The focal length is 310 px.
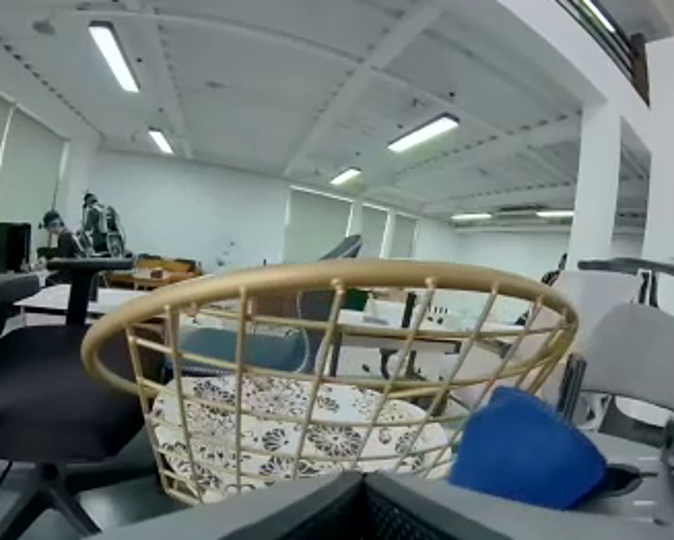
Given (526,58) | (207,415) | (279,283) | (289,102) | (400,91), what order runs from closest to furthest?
(279,283)
(207,415)
(526,58)
(400,91)
(289,102)

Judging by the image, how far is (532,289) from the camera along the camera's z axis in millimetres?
158

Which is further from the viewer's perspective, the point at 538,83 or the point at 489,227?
the point at 489,227

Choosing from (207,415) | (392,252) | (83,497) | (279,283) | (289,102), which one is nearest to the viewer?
(279,283)

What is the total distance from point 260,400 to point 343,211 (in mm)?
4925

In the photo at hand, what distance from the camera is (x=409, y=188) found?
190.00 inches

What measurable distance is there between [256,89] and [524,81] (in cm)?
271.9

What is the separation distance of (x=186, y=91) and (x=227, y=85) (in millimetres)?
624

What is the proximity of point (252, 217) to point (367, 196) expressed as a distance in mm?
1948

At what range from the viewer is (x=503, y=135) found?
3.15 metres

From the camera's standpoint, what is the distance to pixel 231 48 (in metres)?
2.62

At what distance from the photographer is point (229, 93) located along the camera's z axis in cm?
351.3

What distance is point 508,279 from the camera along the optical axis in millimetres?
151

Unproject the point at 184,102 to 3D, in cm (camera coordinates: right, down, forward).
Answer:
(-197.0, -223.6, 376.0)

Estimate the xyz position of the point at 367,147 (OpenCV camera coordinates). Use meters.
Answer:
(0.446, -1.847, 4.626)

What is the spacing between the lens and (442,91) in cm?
282.2

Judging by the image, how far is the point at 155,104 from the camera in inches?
150.10

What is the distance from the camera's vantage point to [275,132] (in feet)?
14.95

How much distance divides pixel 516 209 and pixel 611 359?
477.4 centimetres

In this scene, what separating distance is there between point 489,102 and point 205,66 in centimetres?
284.6

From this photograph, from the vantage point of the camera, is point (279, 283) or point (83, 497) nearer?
point (279, 283)

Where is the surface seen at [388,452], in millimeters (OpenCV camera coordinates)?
(74, 263, 398)

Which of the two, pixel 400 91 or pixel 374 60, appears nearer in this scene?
pixel 374 60
